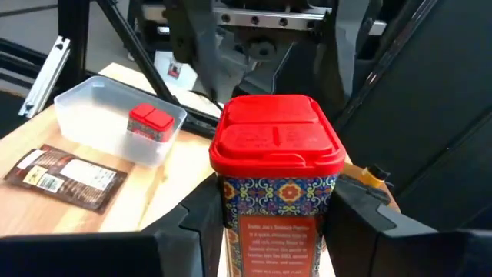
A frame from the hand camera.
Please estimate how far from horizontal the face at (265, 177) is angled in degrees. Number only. 89
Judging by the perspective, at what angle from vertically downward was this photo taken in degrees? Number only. 58
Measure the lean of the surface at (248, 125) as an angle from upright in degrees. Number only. 65
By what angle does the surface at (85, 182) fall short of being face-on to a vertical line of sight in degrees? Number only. 14
